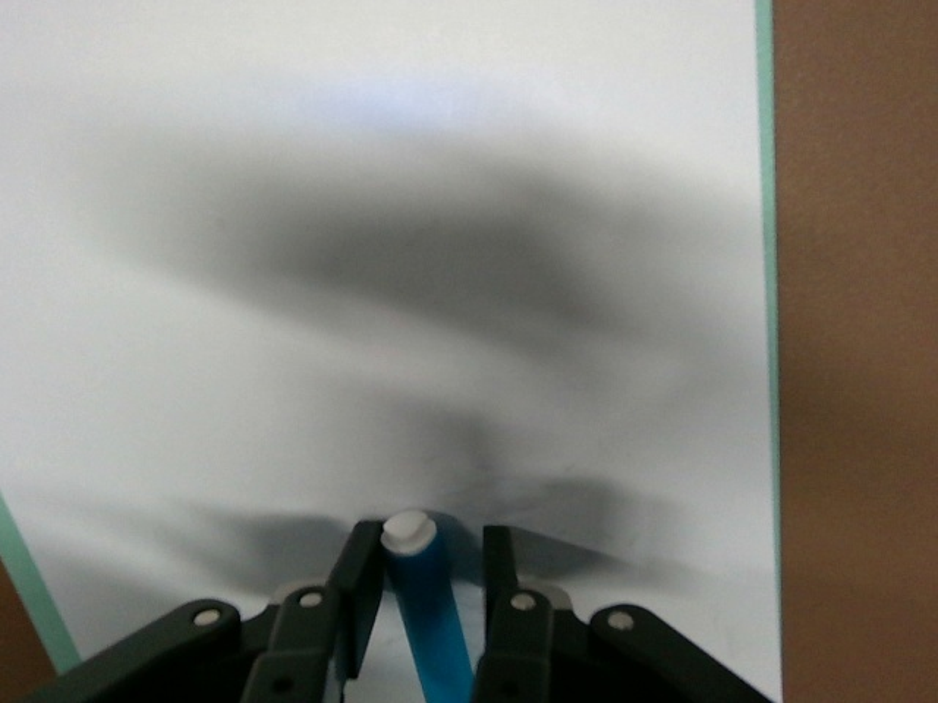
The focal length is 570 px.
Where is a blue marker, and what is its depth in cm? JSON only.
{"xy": [433, 614], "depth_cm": 15.3}
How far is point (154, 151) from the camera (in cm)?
13.0
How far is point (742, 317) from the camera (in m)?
0.14
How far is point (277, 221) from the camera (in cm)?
13.4
